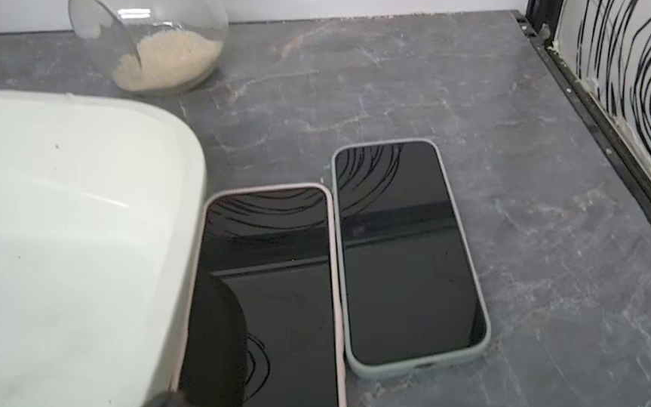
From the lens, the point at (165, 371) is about 19.6 centimetres away.
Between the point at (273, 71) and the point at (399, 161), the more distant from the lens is the point at (273, 71).
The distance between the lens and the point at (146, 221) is 31.3 centimetres.
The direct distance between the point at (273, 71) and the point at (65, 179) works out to 18.3 centimetres.
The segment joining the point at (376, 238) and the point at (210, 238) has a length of 9.4 centimetres.
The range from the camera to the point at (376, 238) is 30.4 centimetres.
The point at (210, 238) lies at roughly 31.5 centimetres from the camera.
